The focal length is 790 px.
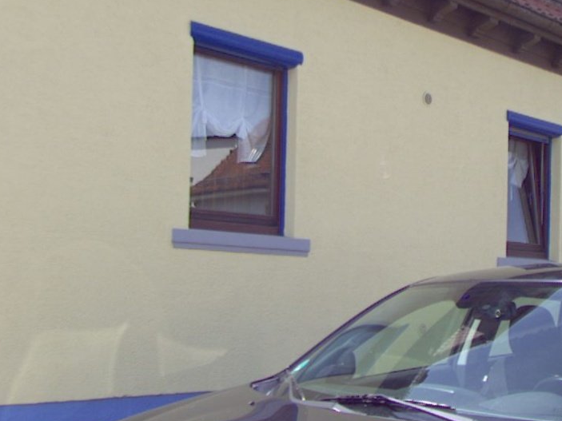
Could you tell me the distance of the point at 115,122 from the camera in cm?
512

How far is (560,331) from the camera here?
374 centimetres

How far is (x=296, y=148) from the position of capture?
602cm

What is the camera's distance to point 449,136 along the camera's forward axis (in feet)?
23.1

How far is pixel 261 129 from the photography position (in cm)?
617

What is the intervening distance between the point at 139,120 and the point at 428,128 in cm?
278

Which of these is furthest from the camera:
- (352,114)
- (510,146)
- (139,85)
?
(510,146)

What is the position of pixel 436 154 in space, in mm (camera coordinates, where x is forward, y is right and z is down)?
(6956, 1371, -469)

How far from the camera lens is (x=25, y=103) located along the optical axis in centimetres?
478

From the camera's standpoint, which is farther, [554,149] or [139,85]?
[554,149]

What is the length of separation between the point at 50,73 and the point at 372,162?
8.77 ft

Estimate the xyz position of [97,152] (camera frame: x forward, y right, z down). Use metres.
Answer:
(5.03, -1.12, -0.33)

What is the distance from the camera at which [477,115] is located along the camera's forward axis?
7.30 meters

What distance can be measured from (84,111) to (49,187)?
508mm

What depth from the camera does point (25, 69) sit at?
15.8 feet

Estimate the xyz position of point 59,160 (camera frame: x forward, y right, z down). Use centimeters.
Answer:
(489, -132, -28)

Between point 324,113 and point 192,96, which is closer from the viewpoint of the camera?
point 192,96

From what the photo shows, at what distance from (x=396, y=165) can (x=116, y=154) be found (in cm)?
253

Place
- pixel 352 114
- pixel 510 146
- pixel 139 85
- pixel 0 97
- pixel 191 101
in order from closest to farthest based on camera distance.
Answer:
pixel 0 97 → pixel 139 85 → pixel 191 101 → pixel 352 114 → pixel 510 146

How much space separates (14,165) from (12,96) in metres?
0.38

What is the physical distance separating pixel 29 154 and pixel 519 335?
295 centimetres

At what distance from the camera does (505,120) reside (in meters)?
7.55

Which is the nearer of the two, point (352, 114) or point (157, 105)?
point (157, 105)
